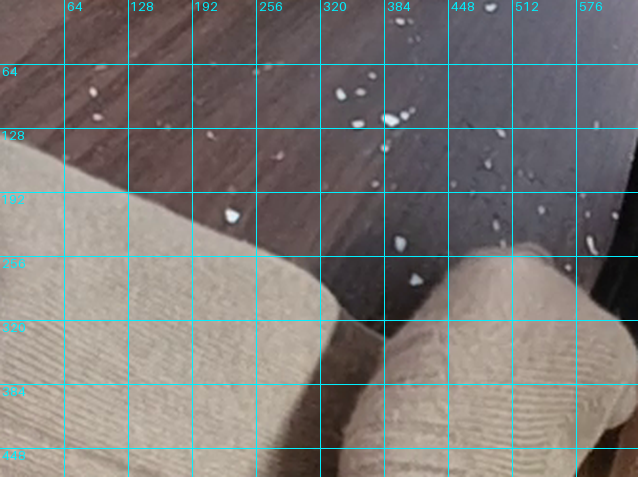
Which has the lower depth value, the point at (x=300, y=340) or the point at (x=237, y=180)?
point at (x=300, y=340)
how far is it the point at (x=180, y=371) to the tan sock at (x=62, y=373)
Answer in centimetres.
1.8
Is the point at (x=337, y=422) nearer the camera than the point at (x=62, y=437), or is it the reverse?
point at (x=62, y=437)
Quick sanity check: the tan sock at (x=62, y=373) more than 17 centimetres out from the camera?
Nope.
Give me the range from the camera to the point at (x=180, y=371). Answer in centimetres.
9.6
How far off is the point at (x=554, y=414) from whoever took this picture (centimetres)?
9.2
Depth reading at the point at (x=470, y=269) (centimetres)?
10.5
